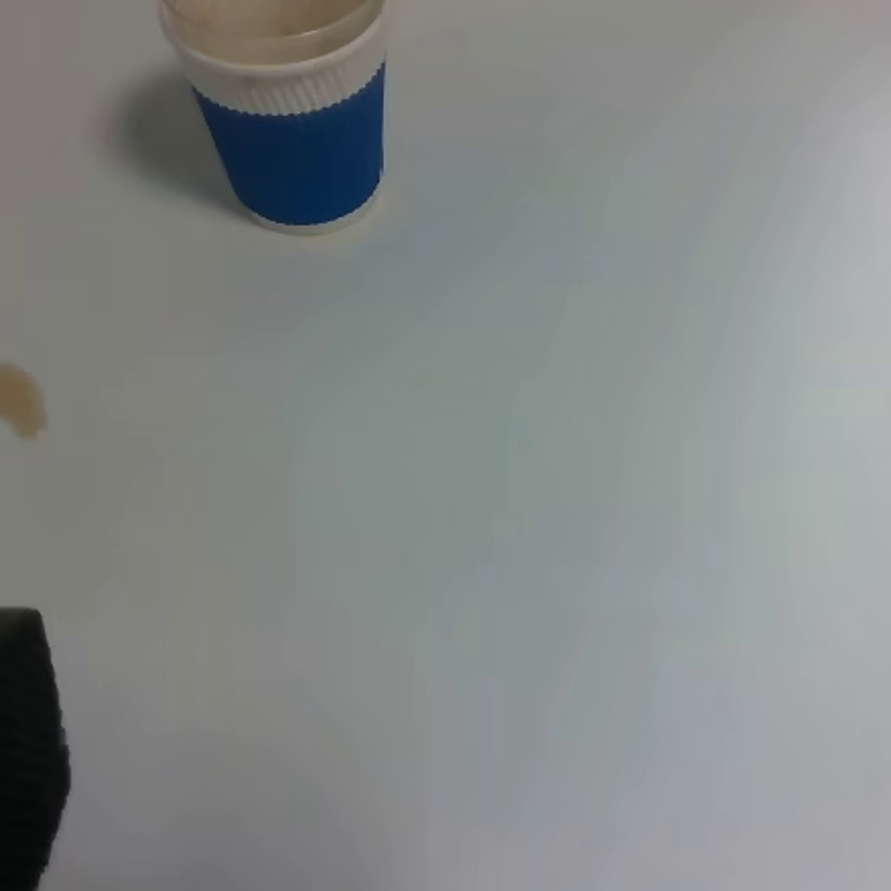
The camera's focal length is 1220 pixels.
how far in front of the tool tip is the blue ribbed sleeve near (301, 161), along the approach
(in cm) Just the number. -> 33.1
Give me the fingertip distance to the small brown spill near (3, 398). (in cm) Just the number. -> 34.5
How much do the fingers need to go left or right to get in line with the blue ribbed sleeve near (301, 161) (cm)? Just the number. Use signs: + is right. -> -8.7
